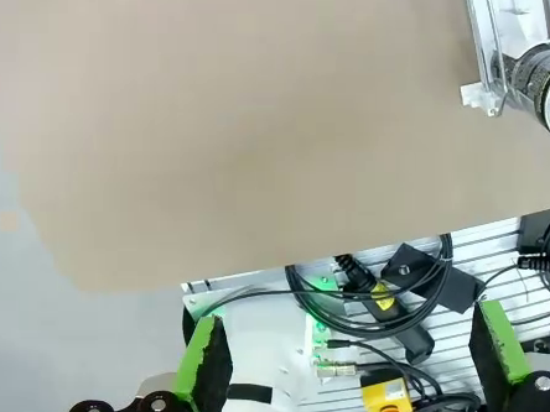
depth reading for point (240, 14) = 34cm
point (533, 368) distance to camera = 9cm
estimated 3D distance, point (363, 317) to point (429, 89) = 40cm
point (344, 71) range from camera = 35cm
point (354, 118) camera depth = 37cm
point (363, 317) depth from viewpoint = 64cm
